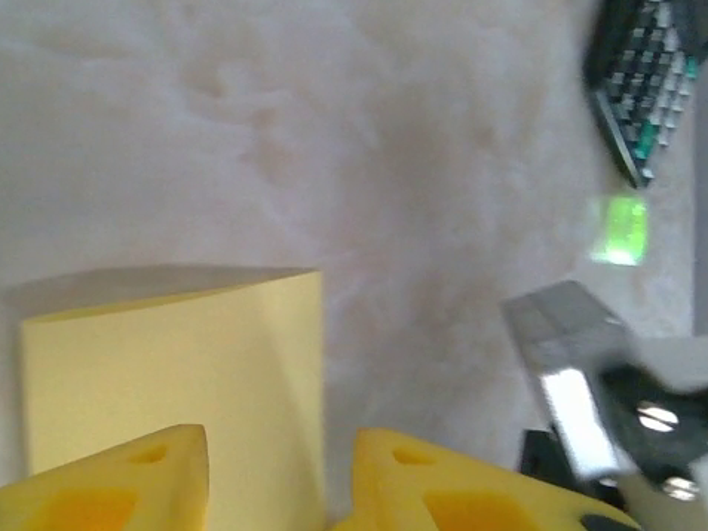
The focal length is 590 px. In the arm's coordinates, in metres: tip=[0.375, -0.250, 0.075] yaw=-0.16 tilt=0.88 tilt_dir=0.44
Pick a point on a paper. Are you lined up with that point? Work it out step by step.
Paper: at (166, 356)
Spot straight below the gripper: (97, 387)
Gap right in the image ≈ 0.019 m
Gap up in the image ≈ 0.005 m
Image right, in the arm's axes = (cos(yaw), sin(yaw)) = (cos(-0.16), sin(-0.16)) = (0.987, -0.159)
Image up, in the arm's axes = (-sin(yaw), cos(yaw)) = (0.159, 0.987)
Move = gap right × image right + gap up × image up = 0.019 × (0.987, -0.159) + 0.005 × (0.159, 0.987) = (0.020, 0.002) m
Target = tip + move = (0.375, -0.250) + (0.020, 0.002) = (0.395, -0.248) m
Length of the move = √(0.020² + 0.002²) = 0.02010 m
Lined up (within 0.02 m)? 0.02010 ≥ 0.02, so no
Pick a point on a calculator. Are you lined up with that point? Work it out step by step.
Calculator: at (662, 31)
Spot straight below the gripper: (97, 387)
Gap right in the image ≈ 0.357 m
Gap up in the image ≈ 0.166 m
Image right, in the arm's axes = (cos(yaw), sin(yaw)) = (cos(-0.16), sin(-0.16)) = (0.987, -0.159)
Image up, in the arm's axes = (-sin(yaw), cos(yaw)) = (0.159, 0.987)
Move = gap right × image right + gap up × image up = 0.357 × (0.987, -0.159) + 0.166 × (0.159, 0.987) = (0.379, 0.107) m
Target = tip + move = (0.375, -0.250) + (0.379, 0.107) = (0.754, -0.143) m
Length of the move = √(0.379² + 0.107²) = 0.394 m
Lined up (within 0.02 m)? 0.394 ≥ 0.02, so no
